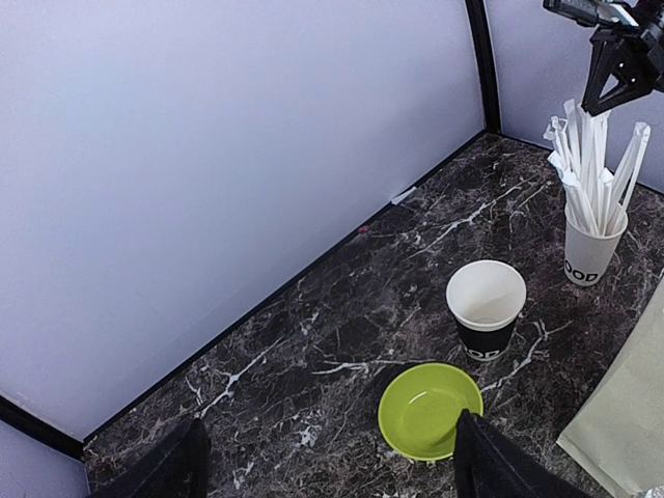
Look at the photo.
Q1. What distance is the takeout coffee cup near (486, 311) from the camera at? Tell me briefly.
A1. Maybe 38.8 cm.

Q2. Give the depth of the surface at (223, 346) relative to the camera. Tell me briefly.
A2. Around 57.3 cm.

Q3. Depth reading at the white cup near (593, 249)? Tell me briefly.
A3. The camera is 35.3 cm from the white cup near (593, 249).

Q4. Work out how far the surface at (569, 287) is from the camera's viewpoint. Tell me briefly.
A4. Estimated at 42.1 cm.

